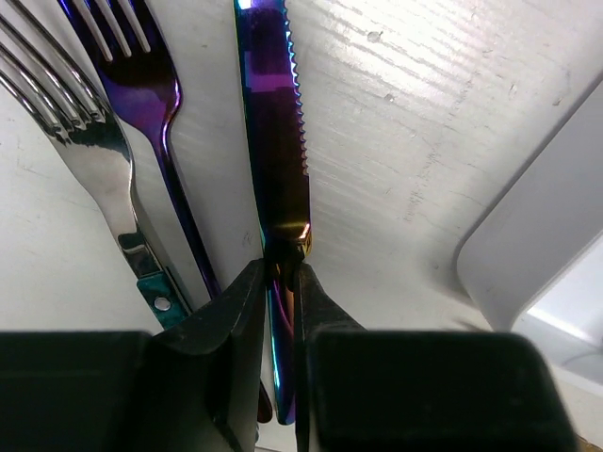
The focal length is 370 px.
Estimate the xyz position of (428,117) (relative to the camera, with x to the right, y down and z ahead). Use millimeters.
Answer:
(46, -38, 125)

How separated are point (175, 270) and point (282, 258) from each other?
4.5 cm

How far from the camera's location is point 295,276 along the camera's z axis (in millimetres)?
132

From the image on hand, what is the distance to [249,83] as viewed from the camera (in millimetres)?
113

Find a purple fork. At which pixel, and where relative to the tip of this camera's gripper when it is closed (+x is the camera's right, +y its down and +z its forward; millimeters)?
(141, 84), offset (-43, -63, -33)

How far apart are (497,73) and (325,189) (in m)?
0.068

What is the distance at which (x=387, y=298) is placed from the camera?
0.530ft

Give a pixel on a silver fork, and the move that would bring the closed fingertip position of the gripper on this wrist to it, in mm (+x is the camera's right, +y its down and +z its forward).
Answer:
[84, 141], offset (-66, -47, -25)

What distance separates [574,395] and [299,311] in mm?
196

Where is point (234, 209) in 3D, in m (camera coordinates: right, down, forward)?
(-0.023, -0.008, 0.139)

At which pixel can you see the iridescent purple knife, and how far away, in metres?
(273, 141), 0.122 metres

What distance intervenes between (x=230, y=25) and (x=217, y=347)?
0.094 meters

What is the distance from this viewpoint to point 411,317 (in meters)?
0.167

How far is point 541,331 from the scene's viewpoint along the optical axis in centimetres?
16.6

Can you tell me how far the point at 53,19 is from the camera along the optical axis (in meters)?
0.108

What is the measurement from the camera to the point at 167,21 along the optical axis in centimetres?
10.9

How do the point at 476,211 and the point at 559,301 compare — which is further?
the point at 559,301

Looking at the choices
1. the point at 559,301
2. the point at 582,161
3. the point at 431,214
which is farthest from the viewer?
the point at 559,301

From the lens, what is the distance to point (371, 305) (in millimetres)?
163

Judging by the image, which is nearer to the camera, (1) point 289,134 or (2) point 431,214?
(1) point 289,134
